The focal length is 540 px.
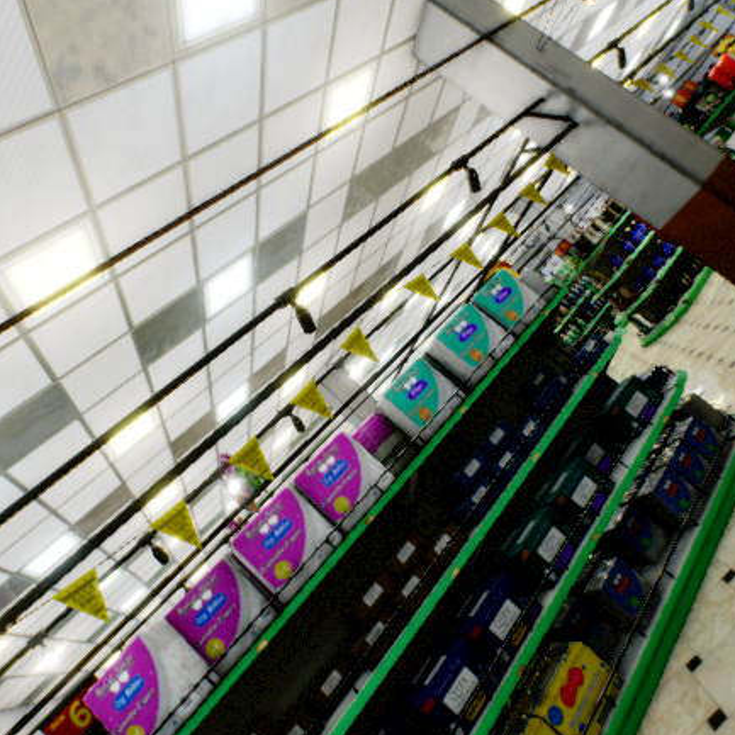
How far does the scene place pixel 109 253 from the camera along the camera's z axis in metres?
4.64

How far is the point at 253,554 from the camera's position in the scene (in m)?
3.18

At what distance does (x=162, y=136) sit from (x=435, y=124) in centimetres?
530

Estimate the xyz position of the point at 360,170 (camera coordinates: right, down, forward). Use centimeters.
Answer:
(-9, -269, 740)

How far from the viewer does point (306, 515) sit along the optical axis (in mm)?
3337

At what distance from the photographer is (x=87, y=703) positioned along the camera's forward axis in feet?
9.42

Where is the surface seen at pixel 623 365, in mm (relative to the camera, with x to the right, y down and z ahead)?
(5124, -35, 10884)

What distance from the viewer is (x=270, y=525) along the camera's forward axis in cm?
327

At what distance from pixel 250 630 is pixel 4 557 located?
552 centimetres

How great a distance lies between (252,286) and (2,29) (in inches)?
175

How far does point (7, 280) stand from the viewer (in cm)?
399

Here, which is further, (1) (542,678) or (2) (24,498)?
(1) (542,678)

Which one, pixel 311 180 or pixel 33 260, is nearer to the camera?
pixel 33 260

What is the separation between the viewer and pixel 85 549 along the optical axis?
288 cm

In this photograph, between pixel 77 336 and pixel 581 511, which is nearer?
pixel 581 511

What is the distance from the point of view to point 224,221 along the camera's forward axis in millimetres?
5672

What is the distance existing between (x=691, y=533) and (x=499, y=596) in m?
1.55

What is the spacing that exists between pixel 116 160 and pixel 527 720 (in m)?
4.62

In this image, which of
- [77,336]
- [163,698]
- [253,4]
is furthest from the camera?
[77,336]

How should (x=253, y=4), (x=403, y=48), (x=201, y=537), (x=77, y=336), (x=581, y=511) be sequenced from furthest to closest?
(x=201, y=537) > (x=403, y=48) > (x=77, y=336) > (x=253, y=4) > (x=581, y=511)

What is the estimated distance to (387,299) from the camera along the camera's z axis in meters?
13.8

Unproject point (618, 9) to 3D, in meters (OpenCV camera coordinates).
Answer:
(5.65, -8.06, 12.16)

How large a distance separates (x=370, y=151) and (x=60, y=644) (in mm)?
11929
